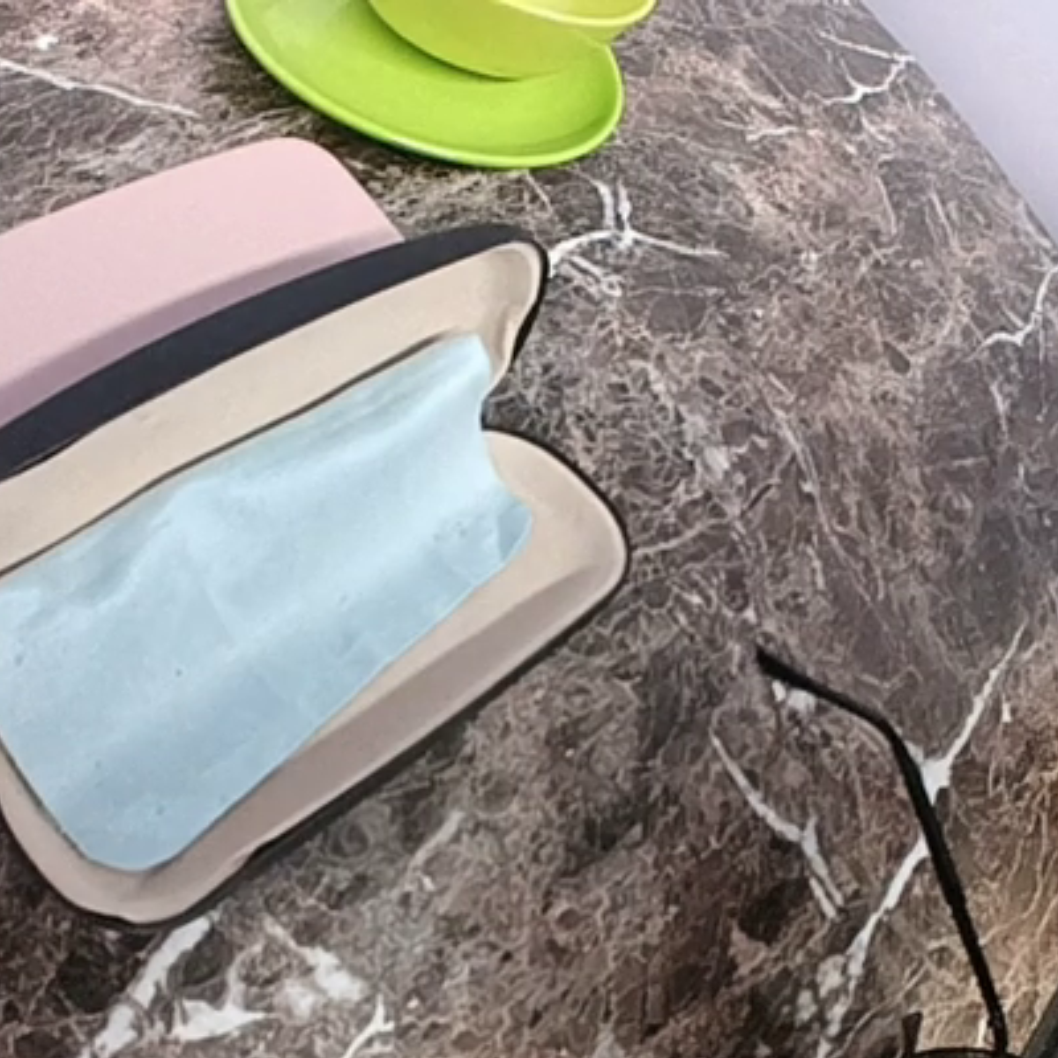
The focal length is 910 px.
Operator: Does the light blue cloth at pixel x=160, y=659 have a width larger than 10 centimetres?
Robot: No
Operator: how far is the light blue cloth at pixel x=160, y=659 from the green plate at pixel x=331, y=51 in real life
Measure in cm.
Robot: 22.0
Operator: Camera distance of the light blue cloth at pixel x=160, y=659 in cm?
Robot: 17.8
Operator: Camera distance of the green plate at pixel x=331, y=51 in cm?
Robot: 26.1
